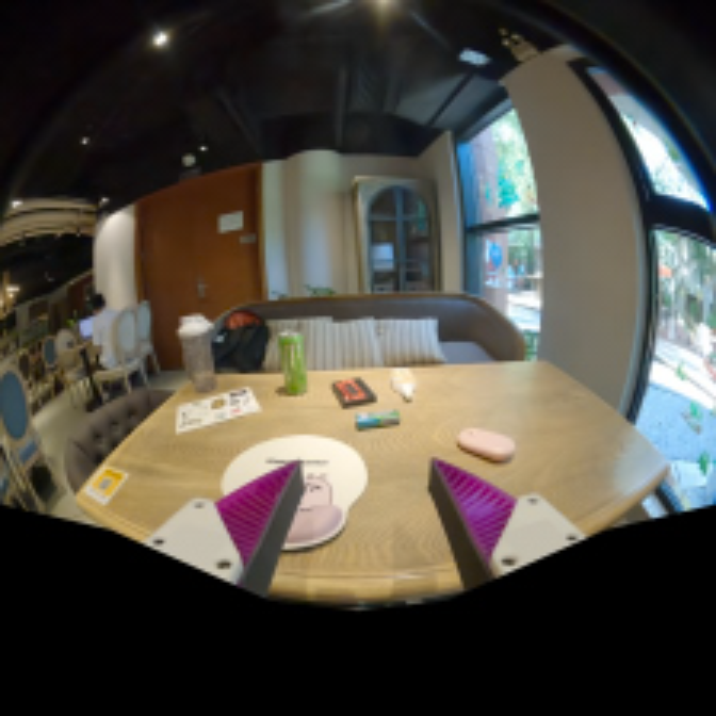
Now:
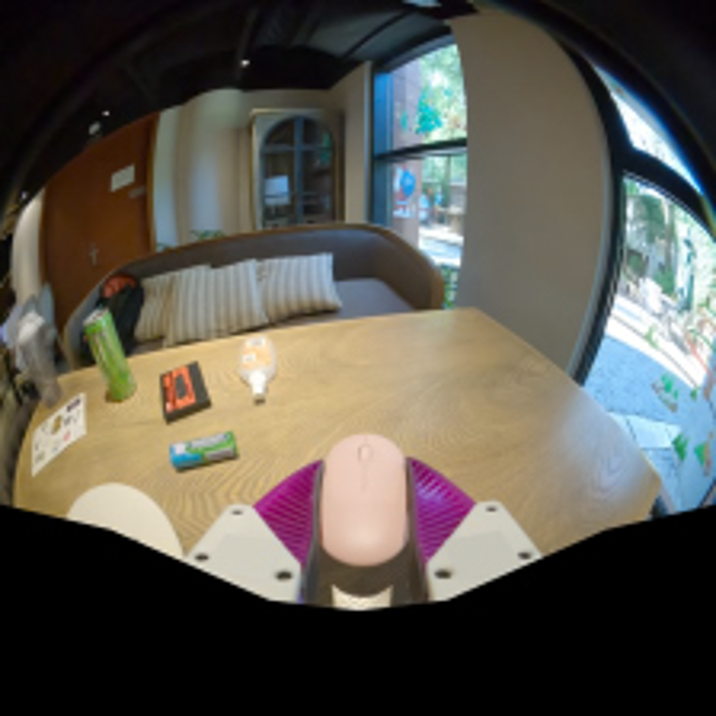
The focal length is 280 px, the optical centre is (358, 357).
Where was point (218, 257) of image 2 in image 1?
[339, 312]
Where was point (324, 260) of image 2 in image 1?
[430, 324]
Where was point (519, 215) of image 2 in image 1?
[581, 283]
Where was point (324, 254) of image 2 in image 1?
[430, 318]
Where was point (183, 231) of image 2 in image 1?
[296, 284]
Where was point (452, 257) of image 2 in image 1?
[536, 323]
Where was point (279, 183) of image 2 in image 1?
[385, 250]
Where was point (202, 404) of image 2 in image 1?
[371, 399]
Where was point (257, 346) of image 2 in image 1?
[403, 373]
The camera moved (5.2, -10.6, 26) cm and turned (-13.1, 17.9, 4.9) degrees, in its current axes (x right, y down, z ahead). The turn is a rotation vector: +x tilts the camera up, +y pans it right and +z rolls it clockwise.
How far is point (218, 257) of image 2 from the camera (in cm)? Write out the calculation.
Same point in image 1: (339, 312)
Lens distortion: too large to triangulate
Depth ≈ 124.4 cm
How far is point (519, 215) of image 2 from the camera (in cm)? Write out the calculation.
Same point in image 1: (581, 283)
Lens distortion: too large to triangulate
Depth ≈ 82.5 cm
